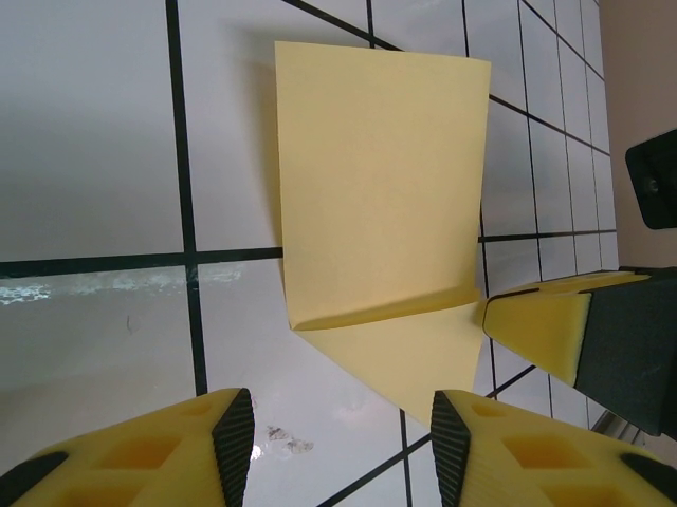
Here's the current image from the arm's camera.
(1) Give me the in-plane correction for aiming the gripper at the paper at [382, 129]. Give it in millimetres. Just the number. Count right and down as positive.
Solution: 16, -44
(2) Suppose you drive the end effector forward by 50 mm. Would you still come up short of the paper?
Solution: yes
